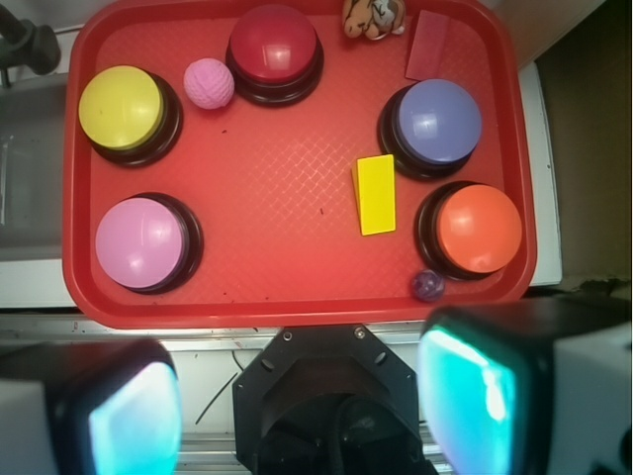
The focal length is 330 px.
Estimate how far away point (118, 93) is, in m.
0.255
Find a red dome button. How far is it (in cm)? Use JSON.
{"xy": [274, 47], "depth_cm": 25.8}
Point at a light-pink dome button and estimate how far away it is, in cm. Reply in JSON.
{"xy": [144, 242], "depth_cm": 24.3}
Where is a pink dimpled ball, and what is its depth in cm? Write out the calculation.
Location: (209, 83)
Opposite edges: (200, 58), (217, 108)
Size in pixels = √((217 − 200)² + (108 − 58)²) = 53 px
Real size ≈ 4.2 cm
Distance = focal length × real size / size in pixels = 330 × 4.2 / 53 = 26.2 cm
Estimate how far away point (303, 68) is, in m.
0.264
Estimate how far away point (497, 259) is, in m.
0.259
